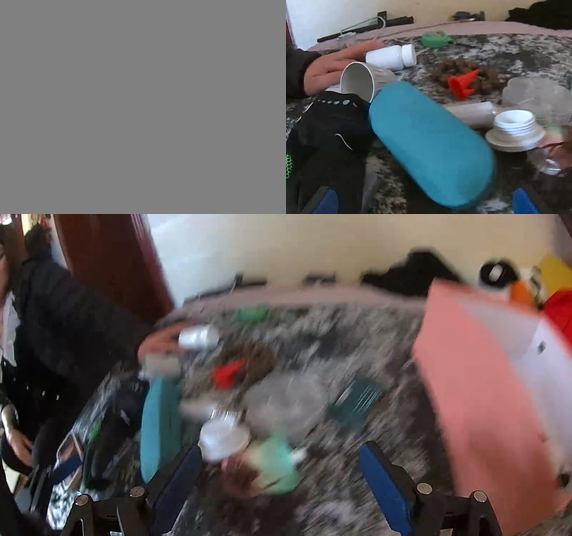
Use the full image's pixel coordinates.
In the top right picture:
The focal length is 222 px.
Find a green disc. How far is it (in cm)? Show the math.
Location: (434, 39)
Edge pixels: (420, 40), (451, 39)
Size in the image = √((451 - 420)² + (40 - 39)²) = 31 px
Actual size ≈ 6.3 cm
Depth = focal length · actual size / size in the image = 222 · 6.3 / 31 = 45.1 cm
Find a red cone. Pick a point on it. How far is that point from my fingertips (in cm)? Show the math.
Where the fingertips would meet: pixel (426, 177), depth ≈ 13.1 cm
Red cone: pixel (463, 83), depth ≈ 27.9 cm
Ahead = object depth - fingertip depth = 27.9 - 13.1 = 14.8 cm
Right of the fingertips ≈ 4.7 cm
Down from the fingertips ≈ -8.1 cm
Straight-line distance = √(ahead² + right² + down²) = √(14.8² + 4.7² + (-8.1)²) = 17.5 cm
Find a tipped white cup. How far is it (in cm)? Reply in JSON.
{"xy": [361, 81], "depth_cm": 26.0}
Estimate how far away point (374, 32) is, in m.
0.583
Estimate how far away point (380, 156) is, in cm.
21.8
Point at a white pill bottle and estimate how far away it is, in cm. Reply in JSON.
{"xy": [392, 56], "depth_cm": 34.7}
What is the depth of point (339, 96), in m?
0.245
